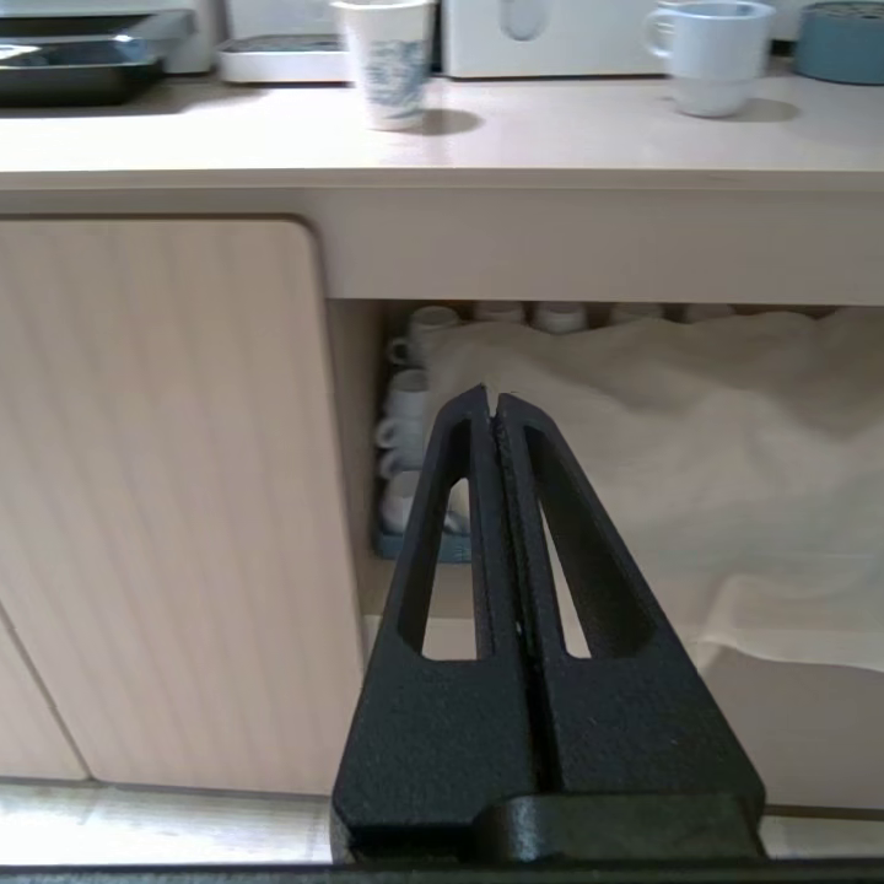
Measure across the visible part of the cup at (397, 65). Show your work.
True span ≈ 6.4 cm
Edges: (346, 65), (430, 65)
Span in pixels = 430 - 346 = 84 px
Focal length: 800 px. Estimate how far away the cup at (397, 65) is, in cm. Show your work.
Distance from the camera = focal length * true span / span in pixels = 800 * 6.4 / 84 = 61.0 cm
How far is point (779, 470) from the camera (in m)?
0.82
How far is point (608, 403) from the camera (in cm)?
86.5
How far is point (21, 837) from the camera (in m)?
1.10
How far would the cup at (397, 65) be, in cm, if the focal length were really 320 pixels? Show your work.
Distance from the camera = focal length * true span / span in pixels = 320 * 6.4 / 84 = 24.4 cm
